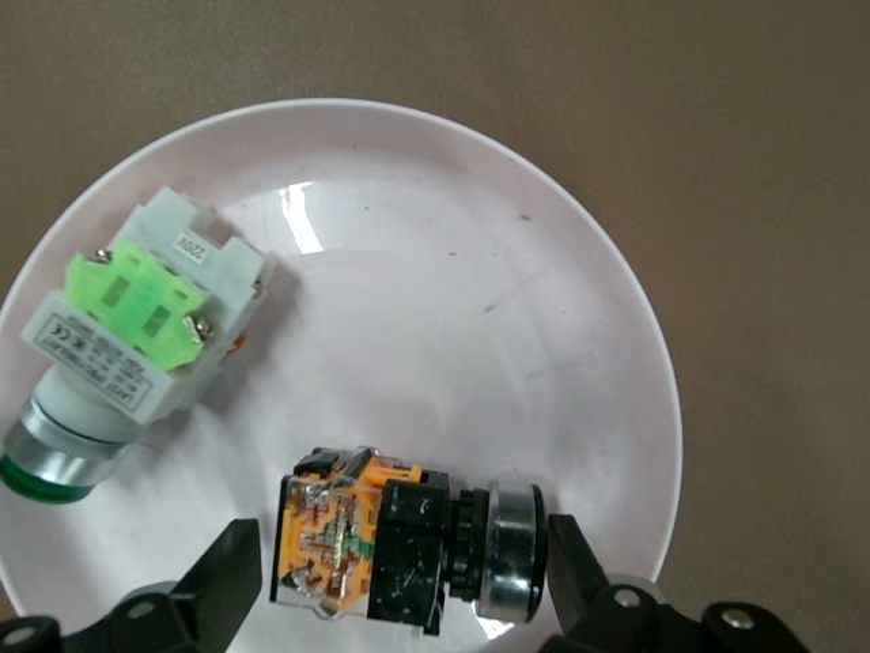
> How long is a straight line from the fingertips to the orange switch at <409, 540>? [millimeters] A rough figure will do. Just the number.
39
